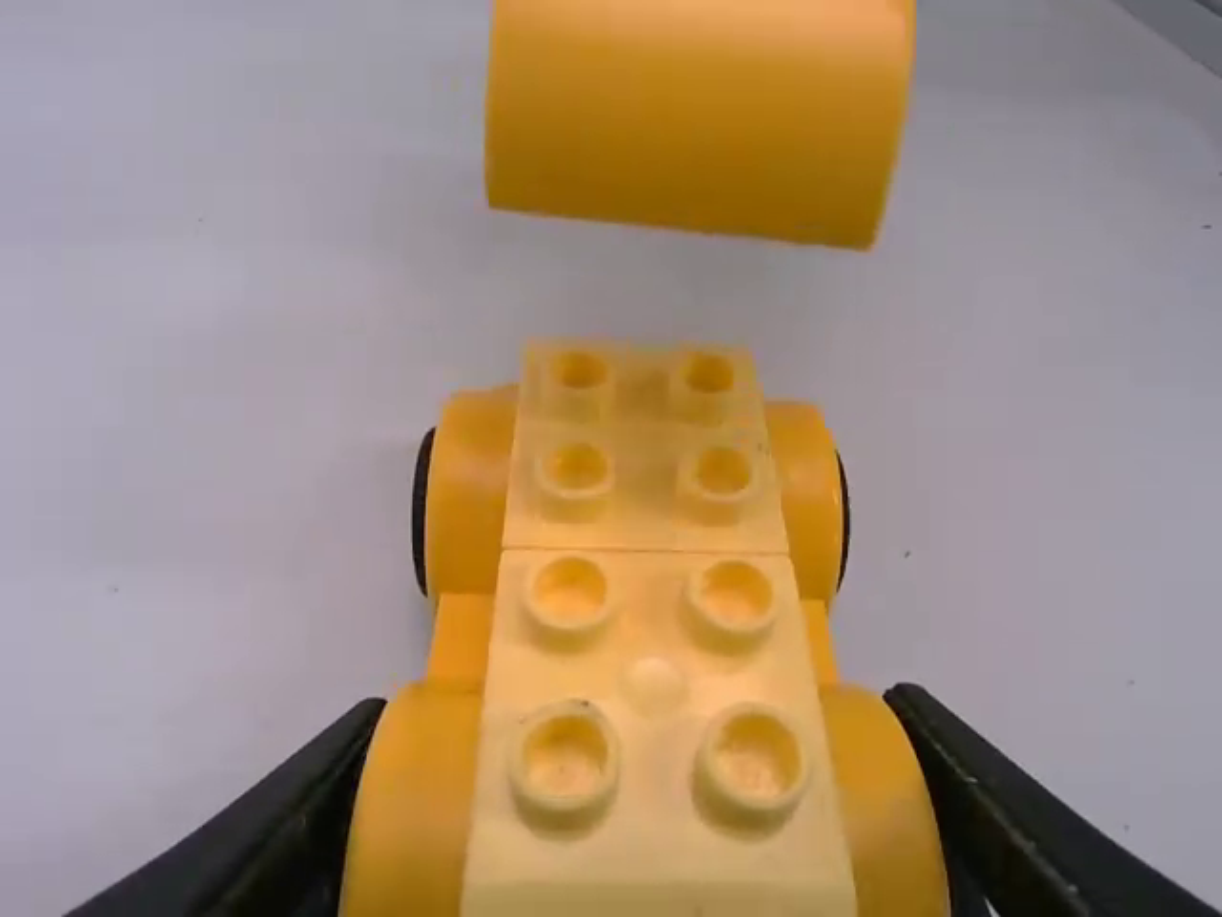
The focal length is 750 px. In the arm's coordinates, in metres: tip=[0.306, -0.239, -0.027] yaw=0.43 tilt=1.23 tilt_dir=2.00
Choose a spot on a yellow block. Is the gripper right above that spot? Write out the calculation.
Yellow block: pixel (697, 115)
Where the gripper would land: (631, 736)
Gap right in the image ≈ 0.006 m
Gap up in the image ≈ 0.027 m
Image right, in the arm's axes = (cos(yaw), sin(yaw)) = (cos(0.43), sin(0.43)) = (0.909, 0.417)
Image up, in the arm's axes = (-sin(yaw), cos(yaw)) = (-0.417, 0.909)
Move = gap right · image right + gap up · image up = 0.006 · (0.909, 0.417) + 0.027 · (-0.417, 0.909) = (-0.006, 0.027) m
Target = tip + move = (0.306, -0.239) + (-0.006, 0.027) = (0.300, -0.212) m
Length of the move = √((-0.006)² + 0.027²) = 0.028 m
Lined up (within 0.02 m)? 0.028 ≥ 0.02, so no
